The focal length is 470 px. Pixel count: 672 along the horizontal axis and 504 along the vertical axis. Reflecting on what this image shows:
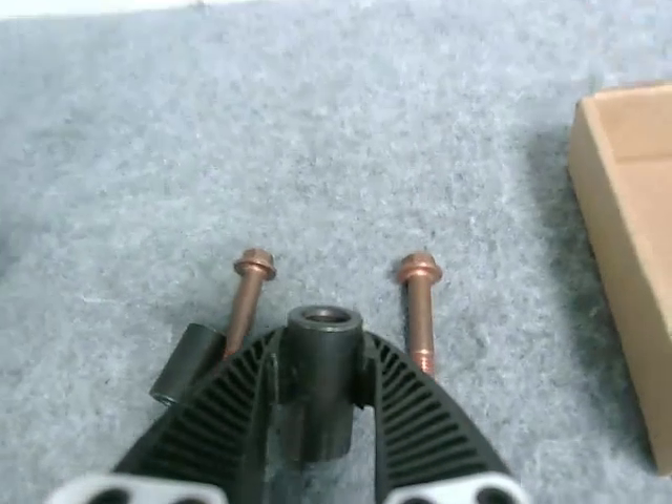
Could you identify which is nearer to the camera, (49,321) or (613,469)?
(613,469)

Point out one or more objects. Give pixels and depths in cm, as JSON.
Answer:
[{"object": "box wall", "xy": [625, 242], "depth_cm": 16.6}, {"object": "upright black sleeve", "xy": [320, 327], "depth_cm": 11.9}]

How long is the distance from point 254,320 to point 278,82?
18.0 centimetres

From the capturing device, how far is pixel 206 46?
36.2 centimetres

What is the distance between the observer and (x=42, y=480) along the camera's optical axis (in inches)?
7.29

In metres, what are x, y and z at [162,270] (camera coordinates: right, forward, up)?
(-0.093, 0.238, -0.009)

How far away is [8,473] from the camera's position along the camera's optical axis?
0.189 m

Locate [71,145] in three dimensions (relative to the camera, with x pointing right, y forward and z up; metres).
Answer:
(-0.184, 0.316, 0.071)

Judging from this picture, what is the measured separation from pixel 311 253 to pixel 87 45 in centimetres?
31.1

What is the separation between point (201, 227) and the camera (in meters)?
0.252

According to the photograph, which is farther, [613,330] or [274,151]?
[274,151]

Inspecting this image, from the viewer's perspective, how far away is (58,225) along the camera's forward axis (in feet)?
0.892

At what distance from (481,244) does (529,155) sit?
0.203 ft

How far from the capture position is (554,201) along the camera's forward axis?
224mm

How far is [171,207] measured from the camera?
26.4 cm

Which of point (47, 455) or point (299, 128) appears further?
point (299, 128)

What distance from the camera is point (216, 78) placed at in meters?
0.335

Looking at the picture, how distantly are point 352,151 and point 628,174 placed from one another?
0.453 feet
